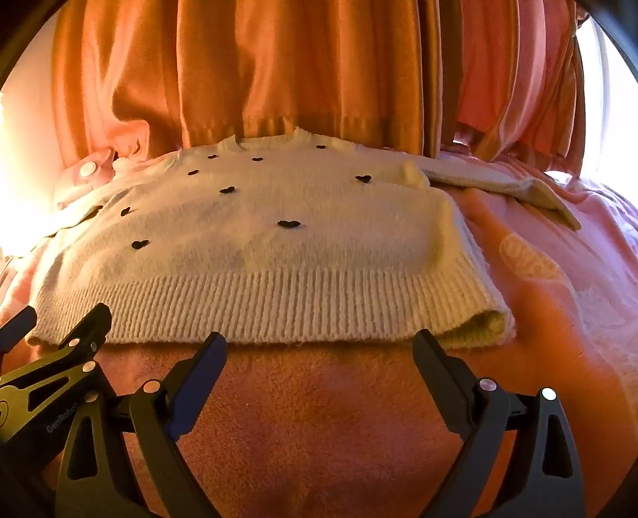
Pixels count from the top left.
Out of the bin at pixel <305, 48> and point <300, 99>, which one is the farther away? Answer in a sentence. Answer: I can't tell, because I don't see any bin.
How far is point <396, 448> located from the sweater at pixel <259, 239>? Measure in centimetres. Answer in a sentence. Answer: The distance of point <396, 448> from the sweater at pixel <259, 239> is about 20 centimetres.
